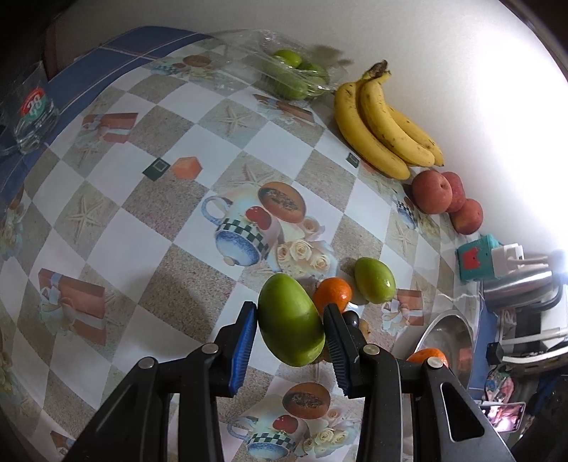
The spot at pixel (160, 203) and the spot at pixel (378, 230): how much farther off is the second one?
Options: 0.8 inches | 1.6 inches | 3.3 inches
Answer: 3.3 inches
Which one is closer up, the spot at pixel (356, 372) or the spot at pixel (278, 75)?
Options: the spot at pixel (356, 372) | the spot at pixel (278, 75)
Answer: the spot at pixel (356, 372)
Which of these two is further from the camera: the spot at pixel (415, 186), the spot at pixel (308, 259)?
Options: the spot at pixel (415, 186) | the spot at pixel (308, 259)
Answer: the spot at pixel (415, 186)
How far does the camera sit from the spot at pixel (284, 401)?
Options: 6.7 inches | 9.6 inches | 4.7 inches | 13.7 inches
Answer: 6.7 inches
